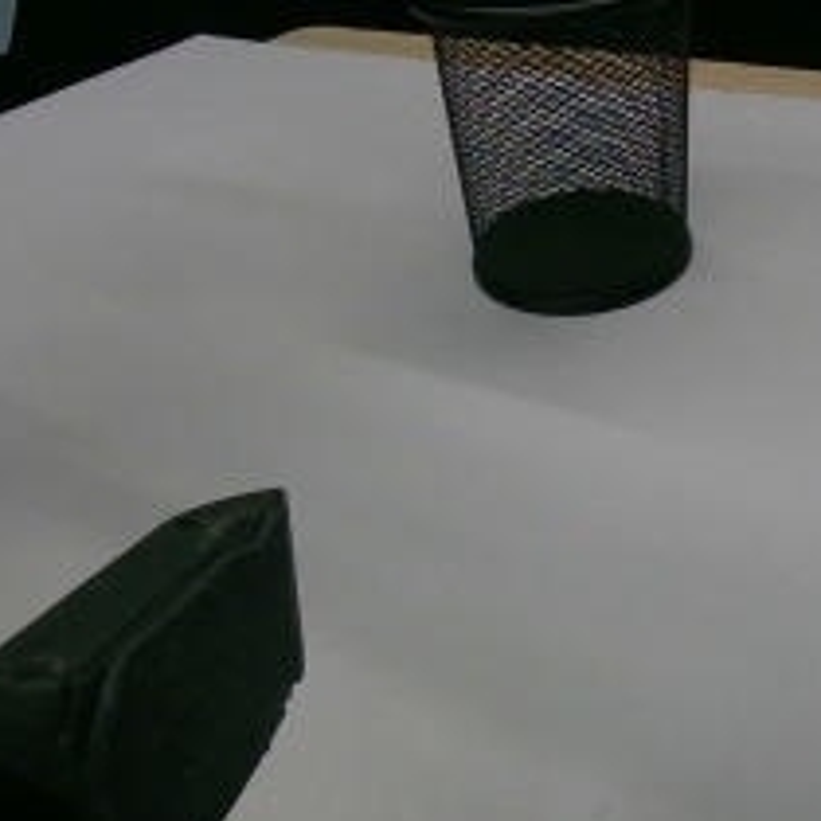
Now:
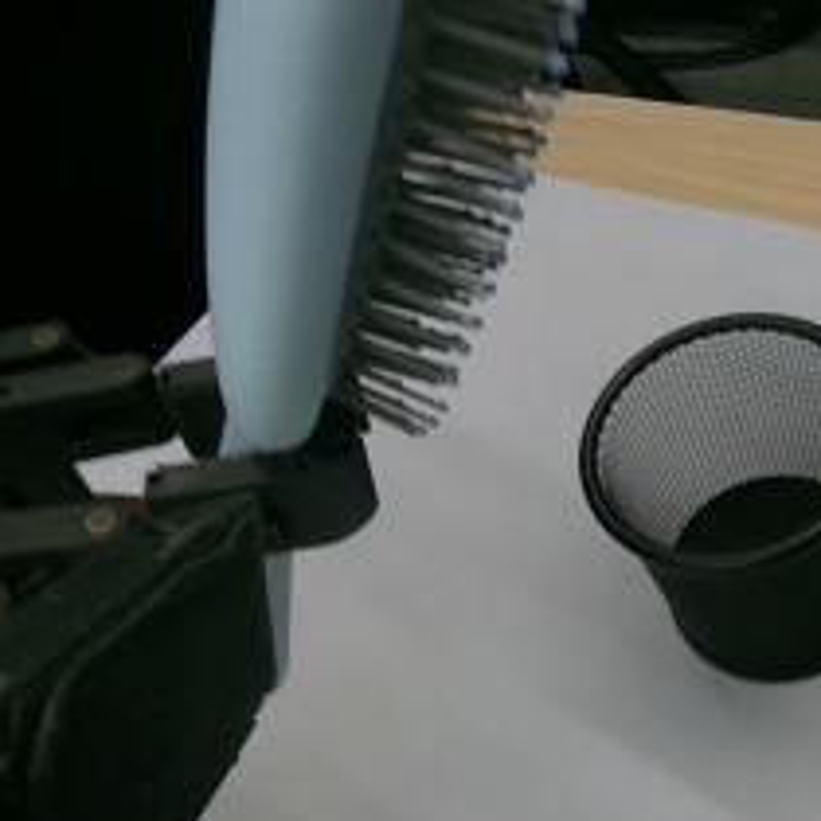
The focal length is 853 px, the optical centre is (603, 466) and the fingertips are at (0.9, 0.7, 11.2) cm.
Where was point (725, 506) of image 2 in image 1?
[547, 211]
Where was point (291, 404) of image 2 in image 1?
out of view
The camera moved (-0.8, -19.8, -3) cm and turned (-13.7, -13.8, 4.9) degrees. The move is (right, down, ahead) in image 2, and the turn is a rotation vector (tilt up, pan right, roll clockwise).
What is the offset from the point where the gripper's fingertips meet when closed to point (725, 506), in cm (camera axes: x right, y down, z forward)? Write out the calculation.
Same point in image 1: (547, 211)
Lens distortion: small
Without the rotation = (547, 211) rotated by (13.7, 13.8, -4.9) degrees = (726, -41)
Parallax in y = -41 - 506 = -547 px
Pixels from centre = -41 - 466 = -507 px
Depth = (focal length · move down - pixels from centre · move ahead) / parallax = (853 · (-19.8) - (-507) · (-3)) / (-547) = (-16889.4 - 1521) / (-547) = -18410.4 / (-547) = 33.7 cm
Right of the camera = (x - centre x) · depth / focal length = (725 - 603) · 33.7 / 853 = 4.8 cm
Down from the camera = (y - centre y) · depth / focal length = (506 - 466) · 33.7 / 853 = 1.6 cm
From the fingertips = (right, down, depth) - fingertips = (4.8, 1.6, 33.7) - (0.9, 0.7, 11.2) = (3.9, 0.9, 22.5) cm
Is that point where the fingertips would close? no
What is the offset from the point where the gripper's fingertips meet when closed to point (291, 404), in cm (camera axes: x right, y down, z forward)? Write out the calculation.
Same point in image 1: out of view, so can't triangulate
Depth ≈ 13.0 cm
Right of the camera = (x - centre x) · depth / focal length = (291 - 603) · 13.0 / 853 = -4.8 cm
Down from the camera = (y - centre y) · depth / focal length = (404 - 466) · 13.0 / 853 = -0.9 cm
From the fingertips = (right, down, depth) - fingertips = (-4.8, -0.9, 13.0) - (0.9, 0.7, 11.2) = (-5.7, -1.6, 1.8) cm
Is that point where the fingertips would close? no
